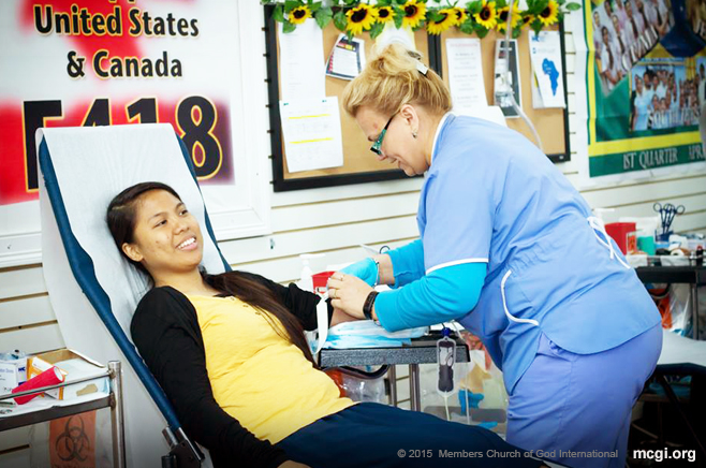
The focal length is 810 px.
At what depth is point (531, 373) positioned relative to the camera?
71.4 inches

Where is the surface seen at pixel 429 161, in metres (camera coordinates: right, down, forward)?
(0.19, -0.18, 1.98)

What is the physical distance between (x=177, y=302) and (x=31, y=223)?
799 millimetres

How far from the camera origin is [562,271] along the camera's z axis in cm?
180

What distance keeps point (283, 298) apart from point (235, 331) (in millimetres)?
343

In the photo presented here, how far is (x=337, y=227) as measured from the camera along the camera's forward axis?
340 cm

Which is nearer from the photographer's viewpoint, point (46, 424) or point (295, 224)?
point (46, 424)

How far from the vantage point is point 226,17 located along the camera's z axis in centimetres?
299

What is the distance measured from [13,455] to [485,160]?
1.87 metres

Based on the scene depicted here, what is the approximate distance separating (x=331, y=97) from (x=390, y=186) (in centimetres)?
51

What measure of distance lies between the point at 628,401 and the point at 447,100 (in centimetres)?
82

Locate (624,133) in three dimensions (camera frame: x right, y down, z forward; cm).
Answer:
(154, -57, 460)

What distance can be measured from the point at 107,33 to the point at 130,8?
13 cm

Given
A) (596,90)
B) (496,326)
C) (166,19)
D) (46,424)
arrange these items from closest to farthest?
(496,326) → (46,424) → (166,19) → (596,90)

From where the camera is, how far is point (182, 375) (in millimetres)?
1891

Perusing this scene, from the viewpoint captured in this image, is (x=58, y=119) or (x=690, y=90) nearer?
(x=58, y=119)

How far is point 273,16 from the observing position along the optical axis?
10.2ft

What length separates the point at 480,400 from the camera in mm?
3098

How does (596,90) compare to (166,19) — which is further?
(596,90)

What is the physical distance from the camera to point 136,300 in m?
2.27

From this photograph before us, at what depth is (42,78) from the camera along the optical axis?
259 cm

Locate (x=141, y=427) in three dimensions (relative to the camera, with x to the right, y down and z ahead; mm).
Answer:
(-561, 513, 2150)

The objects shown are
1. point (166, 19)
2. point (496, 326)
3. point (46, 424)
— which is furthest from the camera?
point (166, 19)
